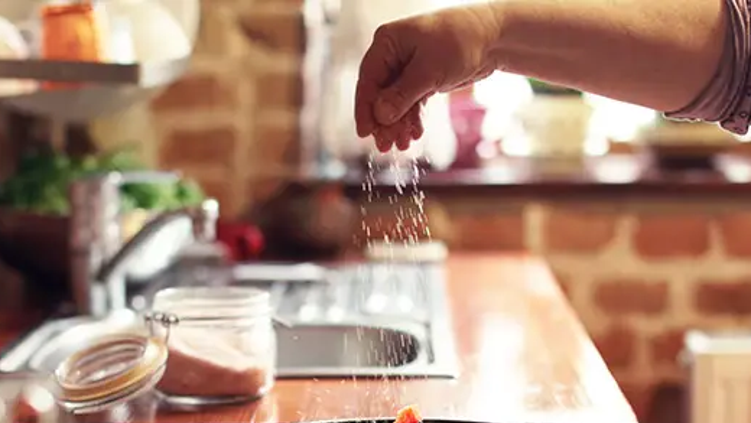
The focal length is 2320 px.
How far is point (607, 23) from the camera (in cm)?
174.8
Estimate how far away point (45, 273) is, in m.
2.407
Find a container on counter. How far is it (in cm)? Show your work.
Position in the image: (179, 354)
Endpoints: (58, 386), (272, 328)
Apparent size = √((272 - 58)² + (386 - 328)²) = 222 px
Physical size ≈ 17.8 cm
Depth = focal length · physical size / apparent size = 2320 · 17.8 / 222 = 186.0 cm
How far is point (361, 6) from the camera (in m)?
2.717
